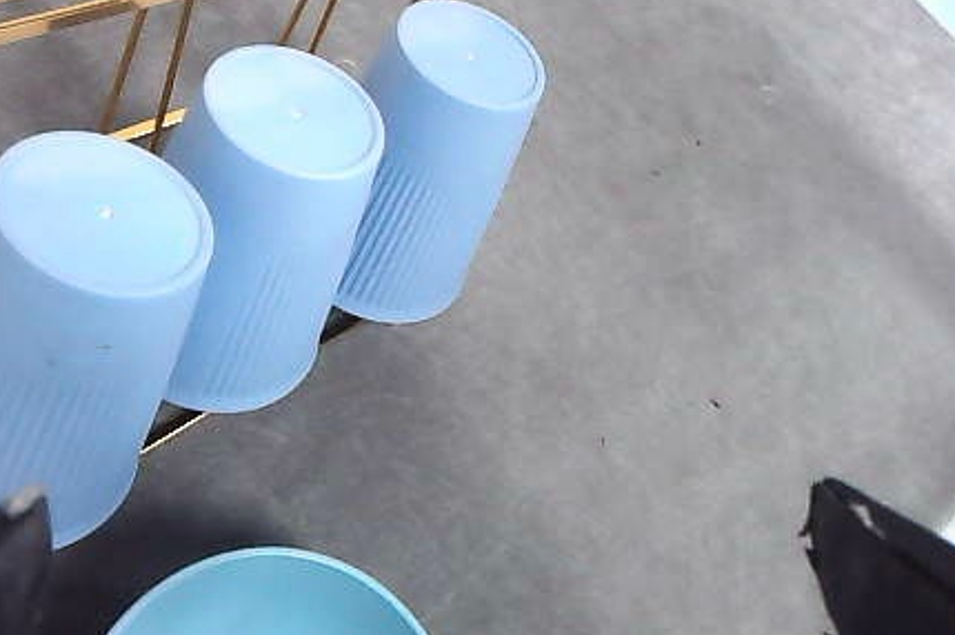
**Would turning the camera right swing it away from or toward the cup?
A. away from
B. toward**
A

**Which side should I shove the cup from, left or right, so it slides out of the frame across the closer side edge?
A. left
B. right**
B

